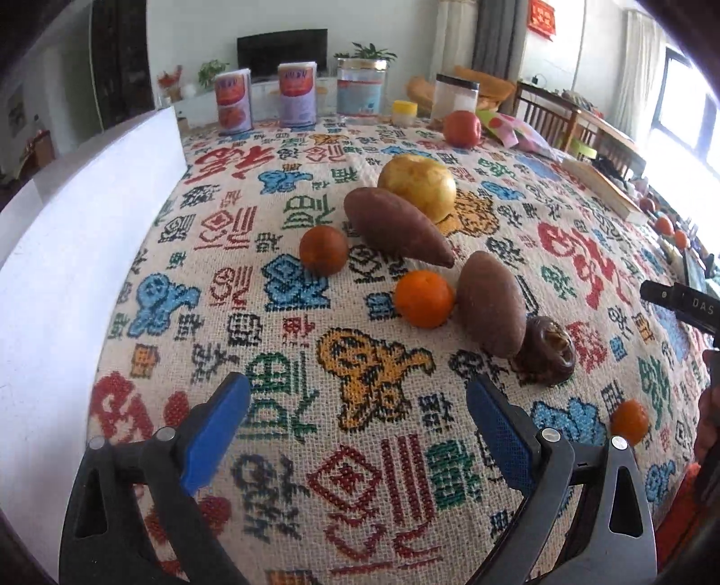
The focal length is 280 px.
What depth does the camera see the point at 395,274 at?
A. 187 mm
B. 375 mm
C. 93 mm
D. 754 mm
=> A
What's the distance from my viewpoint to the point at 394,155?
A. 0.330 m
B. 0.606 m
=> A
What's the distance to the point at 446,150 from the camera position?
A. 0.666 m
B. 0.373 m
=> B
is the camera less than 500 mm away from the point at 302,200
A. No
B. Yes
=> B
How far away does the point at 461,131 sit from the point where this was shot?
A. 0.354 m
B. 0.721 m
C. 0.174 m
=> A
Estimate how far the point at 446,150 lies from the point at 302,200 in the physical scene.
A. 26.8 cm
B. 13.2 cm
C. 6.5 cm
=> A
